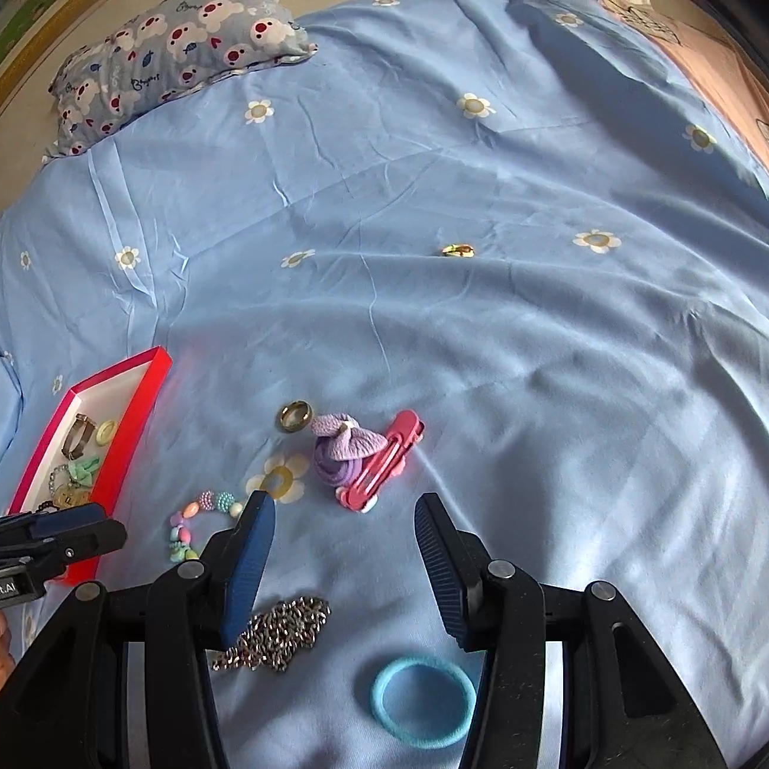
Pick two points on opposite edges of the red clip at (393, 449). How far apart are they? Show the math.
Actual size ≈ 5.8 cm
Endpoints: (347, 508), (419, 418)
Apparent size = sqrt((419 - 347)^2 + (508 - 418)^2) = 115 px
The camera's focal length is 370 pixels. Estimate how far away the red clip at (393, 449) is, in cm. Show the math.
Distance from the camera = focal length * actual size / apparent size = 370 * 5.8 / 115 = 18.7 cm
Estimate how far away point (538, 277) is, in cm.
21.2
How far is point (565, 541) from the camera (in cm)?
11.6
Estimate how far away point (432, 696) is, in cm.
9.7
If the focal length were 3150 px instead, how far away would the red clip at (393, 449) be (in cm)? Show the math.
Distance from the camera = focal length * actual size / apparent size = 3150 * 5.8 / 115 = 158.9 cm
